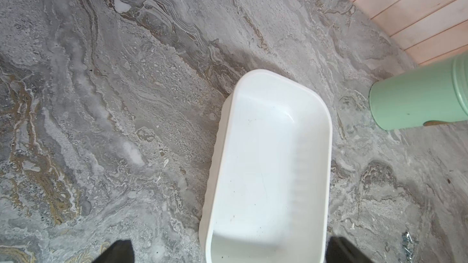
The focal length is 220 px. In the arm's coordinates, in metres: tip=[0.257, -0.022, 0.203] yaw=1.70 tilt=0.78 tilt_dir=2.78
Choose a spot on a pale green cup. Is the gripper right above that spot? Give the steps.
Pale green cup: pixel (435, 93)
Spot straight below the gripper: (165, 197)
Offset right in the picture ≈ 0.407 m
Offset up in the picture ≈ 0.142 m
Picture right, in the arm's axes = (cos(yaw), sin(yaw)) = (cos(1.70), sin(1.70)) = (-0.129, 0.992)
Picture up, in the arm's axes = (-sin(yaw), cos(yaw)) = (-0.992, -0.129)
Move = offset right * picture right + offset up * picture up = 0.407 * (-0.129, 0.992) + 0.142 * (-0.992, -0.129) = (-0.193, 0.385) m
New position = tip + move = (0.257, -0.022) + (-0.193, 0.385) = (0.064, 0.363) m
Distance to move = sqrt((-0.193)^2 + 0.385^2) = 0.431 m
Lined up (within 0.02 m)? 0.431 >= 0.02, so no
